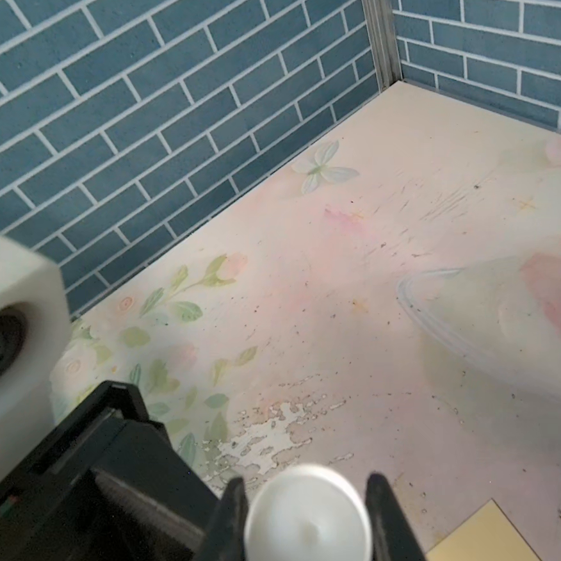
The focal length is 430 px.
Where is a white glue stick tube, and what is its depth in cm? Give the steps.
Position in the image: (306, 526)
Endpoints: (244, 541), (371, 541)
Span in pixels = 371 - 244 = 127 px
True span ≈ 2.2 cm
Distance = focal length × true span / span in pixels = 430 × 2.2 / 127 = 7.4 cm
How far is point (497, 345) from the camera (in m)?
0.40
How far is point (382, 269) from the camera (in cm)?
49.7
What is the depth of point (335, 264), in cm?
52.5
